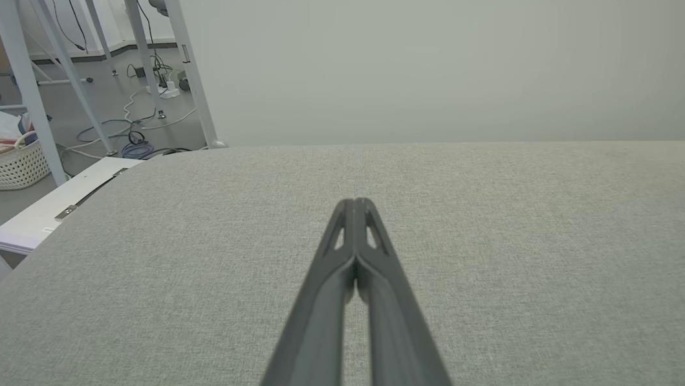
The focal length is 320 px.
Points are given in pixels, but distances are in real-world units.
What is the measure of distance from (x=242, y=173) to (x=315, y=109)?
0.319m

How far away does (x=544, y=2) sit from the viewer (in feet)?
1.684

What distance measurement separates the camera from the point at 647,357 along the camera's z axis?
200mm

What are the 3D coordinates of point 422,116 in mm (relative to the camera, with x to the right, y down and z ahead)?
(168, -161, 658)

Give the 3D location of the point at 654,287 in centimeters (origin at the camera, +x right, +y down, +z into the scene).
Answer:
(24.6, 7.5, 23.9)

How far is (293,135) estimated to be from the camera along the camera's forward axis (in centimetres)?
71.4

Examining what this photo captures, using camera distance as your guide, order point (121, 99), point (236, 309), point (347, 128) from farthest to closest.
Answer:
point (121, 99), point (347, 128), point (236, 309)

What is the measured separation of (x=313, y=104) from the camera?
2.177 ft

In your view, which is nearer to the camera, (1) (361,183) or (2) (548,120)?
(1) (361,183)

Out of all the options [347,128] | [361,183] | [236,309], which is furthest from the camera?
[347,128]

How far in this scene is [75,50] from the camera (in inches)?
87.31

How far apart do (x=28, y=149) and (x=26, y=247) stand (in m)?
0.668

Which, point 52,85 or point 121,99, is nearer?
point 121,99

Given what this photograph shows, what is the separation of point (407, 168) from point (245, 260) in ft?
0.720

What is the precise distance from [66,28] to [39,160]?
1730mm

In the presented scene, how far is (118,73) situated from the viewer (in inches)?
86.01

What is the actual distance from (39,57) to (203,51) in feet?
8.437

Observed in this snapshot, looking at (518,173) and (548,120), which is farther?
(548,120)

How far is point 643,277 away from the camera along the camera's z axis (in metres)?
0.247

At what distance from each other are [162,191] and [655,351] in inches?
18.89

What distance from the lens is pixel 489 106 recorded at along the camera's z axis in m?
0.632

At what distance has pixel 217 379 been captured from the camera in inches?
7.99

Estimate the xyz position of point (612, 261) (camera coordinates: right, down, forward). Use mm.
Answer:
(229, 58, 260)
